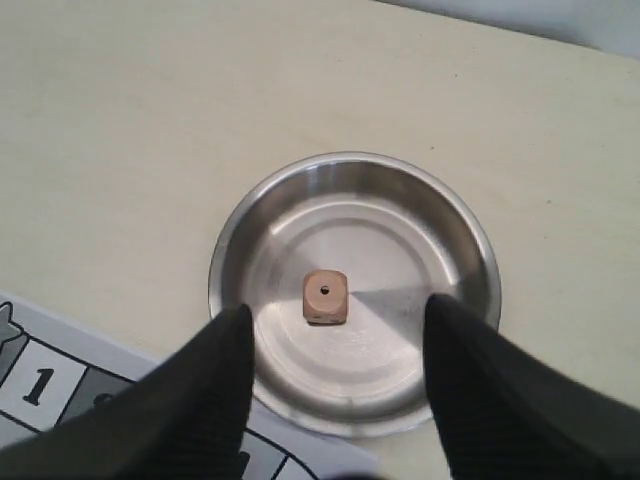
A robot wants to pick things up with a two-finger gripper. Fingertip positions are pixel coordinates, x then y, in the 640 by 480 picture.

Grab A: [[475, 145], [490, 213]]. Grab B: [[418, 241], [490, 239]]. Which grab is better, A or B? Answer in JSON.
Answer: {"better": "B", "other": "misses"}

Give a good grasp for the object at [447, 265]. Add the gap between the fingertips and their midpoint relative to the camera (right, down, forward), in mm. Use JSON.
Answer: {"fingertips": [[357, 149], [361, 217]], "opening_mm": 57, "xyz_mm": [30, -28, 361]}

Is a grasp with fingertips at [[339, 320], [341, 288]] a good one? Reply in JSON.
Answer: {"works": false, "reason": "too_narrow"}

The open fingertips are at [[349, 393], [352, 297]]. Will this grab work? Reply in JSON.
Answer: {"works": false, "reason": "finger_hits_object"}

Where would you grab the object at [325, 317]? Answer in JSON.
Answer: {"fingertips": [[288, 302], [362, 303]]}

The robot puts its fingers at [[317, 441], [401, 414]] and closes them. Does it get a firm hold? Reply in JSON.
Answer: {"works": false, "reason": "too_narrow"}

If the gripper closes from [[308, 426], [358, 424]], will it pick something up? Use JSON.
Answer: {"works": false, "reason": "too_narrow"}

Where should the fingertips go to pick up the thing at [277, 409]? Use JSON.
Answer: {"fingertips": [[334, 458], [339, 397]]}

